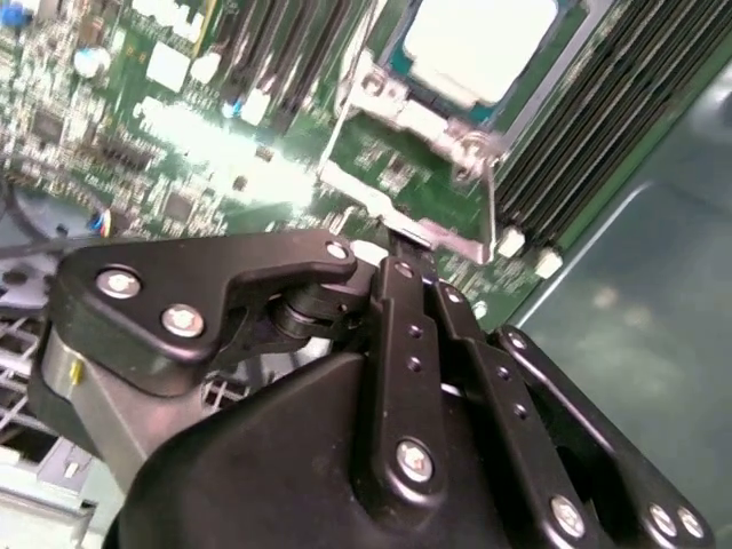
Question: Compute the depth of the surface at (536, 508) in camera coordinates. Reply in plain English.
Answer: The surface at (536, 508) appears at a camera distance of 6 centimeters.

Question: Compute the depth of the cpu cover at (400, 109) in camera coordinates. Reply in plain English.
Answer: The cpu cover at (400, 109) appears at a camera distance of 18 centimeters.

Question: Compute the depth of the surface at (510, 453) in camera coordinates. Reply in plain English.
Answer: The surface at (510, 453) appears at a camera distance of 7 centimeters.

Question: Compute the depth of the surface at (289, 110) in camera coordinates. Reply in plain English.
Answer: The surface at (289, 110) appears at a camera distance of 18 centimeters.

Question: Compute the depth of the surface at (164, 106) in camera coordinates. Reply in plain English.
Answer: The surface at (164, 106) appears at a camera distance of 18 centimeters.

